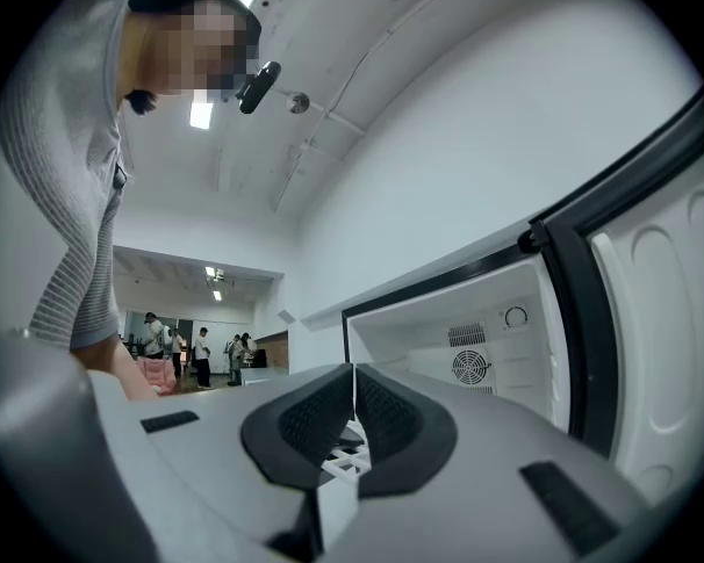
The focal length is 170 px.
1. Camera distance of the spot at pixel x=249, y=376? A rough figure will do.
2.1 meters.
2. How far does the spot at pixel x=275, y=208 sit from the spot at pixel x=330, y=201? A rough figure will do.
1.1 meters.
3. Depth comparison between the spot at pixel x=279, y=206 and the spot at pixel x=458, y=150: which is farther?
The spot at pixel x=279, y=206.
